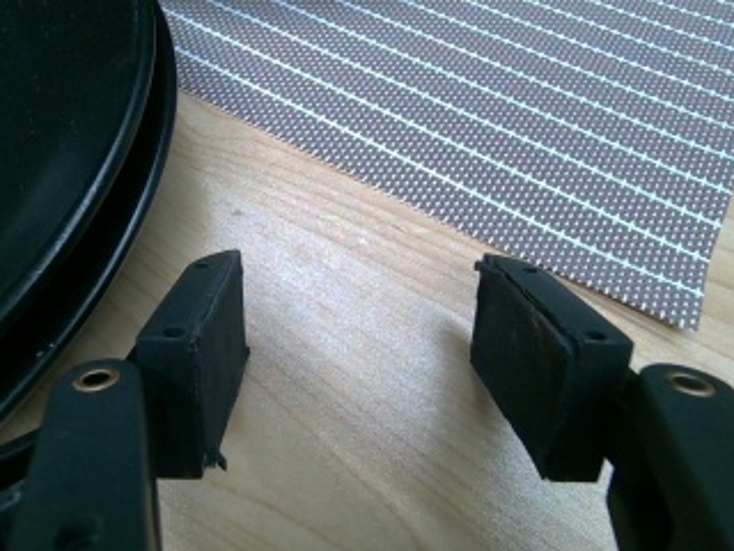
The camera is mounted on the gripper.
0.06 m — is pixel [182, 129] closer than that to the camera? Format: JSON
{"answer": false}
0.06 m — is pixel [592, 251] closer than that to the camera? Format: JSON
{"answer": false}
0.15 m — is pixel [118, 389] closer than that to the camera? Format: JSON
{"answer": true}
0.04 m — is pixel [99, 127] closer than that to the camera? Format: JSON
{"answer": false}
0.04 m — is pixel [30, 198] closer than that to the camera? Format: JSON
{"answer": false}
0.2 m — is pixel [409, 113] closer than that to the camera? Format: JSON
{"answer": true}
